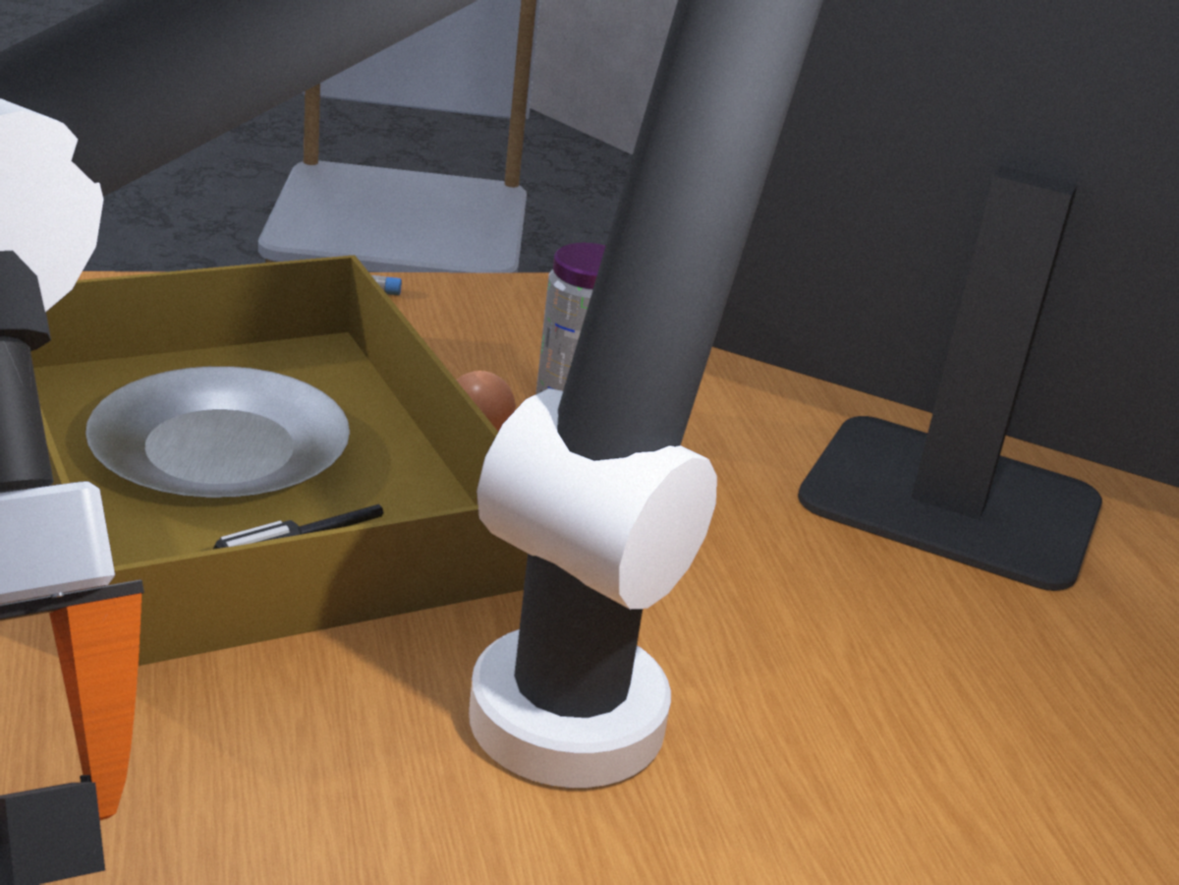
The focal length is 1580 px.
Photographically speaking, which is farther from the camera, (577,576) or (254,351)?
(254,351)

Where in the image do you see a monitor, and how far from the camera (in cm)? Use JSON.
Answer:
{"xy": [977, 265], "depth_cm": 114.5}

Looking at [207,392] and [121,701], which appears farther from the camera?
[207,392]

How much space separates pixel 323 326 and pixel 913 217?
0.52 metres

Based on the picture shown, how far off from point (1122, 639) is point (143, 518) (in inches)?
27.62

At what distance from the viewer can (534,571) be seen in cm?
90.6

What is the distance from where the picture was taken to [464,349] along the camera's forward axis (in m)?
1.40

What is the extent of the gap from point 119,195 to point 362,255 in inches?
58.77

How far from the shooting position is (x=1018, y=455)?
1349mm

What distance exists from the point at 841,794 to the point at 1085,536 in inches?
15.07

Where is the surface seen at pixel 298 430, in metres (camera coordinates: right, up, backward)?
(-0.227, 0.010, -1.233)

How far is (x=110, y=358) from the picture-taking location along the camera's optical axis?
4.294ft

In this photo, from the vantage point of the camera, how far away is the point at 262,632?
1018 millimetres

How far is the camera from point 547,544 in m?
0.88

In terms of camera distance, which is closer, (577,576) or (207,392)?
(577,576)

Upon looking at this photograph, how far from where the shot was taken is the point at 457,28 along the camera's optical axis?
2850mm

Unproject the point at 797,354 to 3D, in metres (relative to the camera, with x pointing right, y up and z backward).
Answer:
(0.166, 0.070, -1.266)

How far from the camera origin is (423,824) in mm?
897
